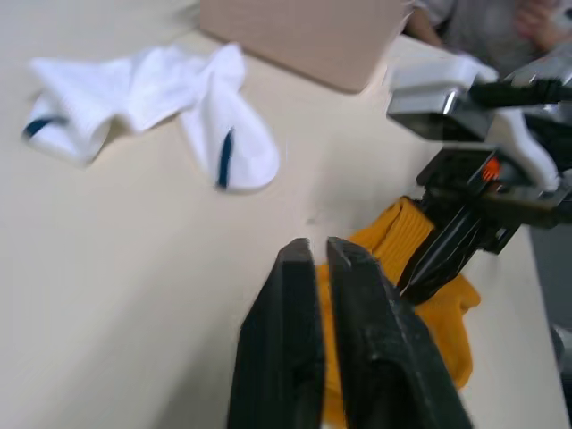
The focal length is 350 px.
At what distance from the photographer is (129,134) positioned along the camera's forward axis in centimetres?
25.8

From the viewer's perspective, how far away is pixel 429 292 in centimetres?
16.3

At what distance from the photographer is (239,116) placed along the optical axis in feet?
0.902

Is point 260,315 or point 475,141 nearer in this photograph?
point 260,315

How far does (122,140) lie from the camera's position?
0.251 metres

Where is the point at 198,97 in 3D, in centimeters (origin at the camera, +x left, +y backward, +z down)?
(7.3, -29.2, -9.6)

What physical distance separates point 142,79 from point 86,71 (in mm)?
42

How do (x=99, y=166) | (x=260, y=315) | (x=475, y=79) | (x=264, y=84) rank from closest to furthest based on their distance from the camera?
(x=260, y=315), (x=475, y=79), (x=99, y=166), (x=264, y=84)

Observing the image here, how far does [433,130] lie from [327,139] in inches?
5.76

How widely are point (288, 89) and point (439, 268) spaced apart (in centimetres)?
25.1

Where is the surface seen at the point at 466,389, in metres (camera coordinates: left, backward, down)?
(-0.092, -0.179, 0.090)

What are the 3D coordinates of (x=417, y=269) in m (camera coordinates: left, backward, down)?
(-0.060, -0.161, 0.026)

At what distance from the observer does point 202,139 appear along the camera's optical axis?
266 mm

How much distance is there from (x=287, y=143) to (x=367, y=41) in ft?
0.475

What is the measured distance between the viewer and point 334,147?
0.300 meters

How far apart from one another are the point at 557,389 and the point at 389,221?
0.430 ft

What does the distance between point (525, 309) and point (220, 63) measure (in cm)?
31.7

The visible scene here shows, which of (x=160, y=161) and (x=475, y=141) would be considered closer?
(x=475, y=141)

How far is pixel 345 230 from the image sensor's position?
9.30 inches

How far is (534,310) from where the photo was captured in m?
0.225

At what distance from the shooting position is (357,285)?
7.1 centimetres

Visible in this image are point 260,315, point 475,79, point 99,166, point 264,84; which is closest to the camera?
point 260,315
